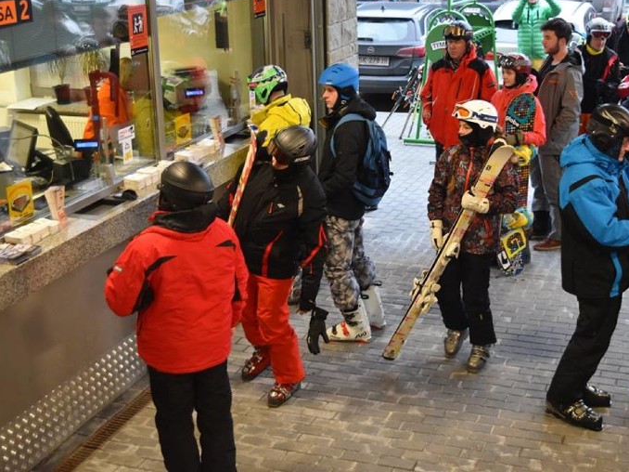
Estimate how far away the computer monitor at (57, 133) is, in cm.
547.7
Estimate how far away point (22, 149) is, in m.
5.195
